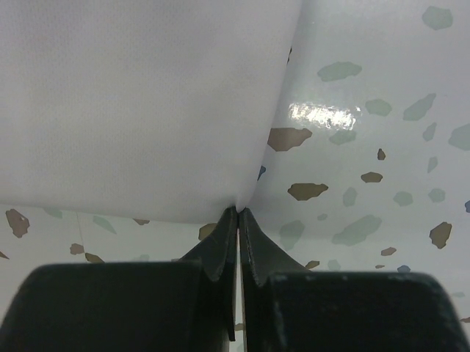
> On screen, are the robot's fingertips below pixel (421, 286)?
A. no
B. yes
A
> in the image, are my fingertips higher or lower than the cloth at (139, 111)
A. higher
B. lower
B
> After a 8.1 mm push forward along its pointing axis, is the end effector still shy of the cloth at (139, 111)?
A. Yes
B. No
A
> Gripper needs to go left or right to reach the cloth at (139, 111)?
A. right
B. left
B
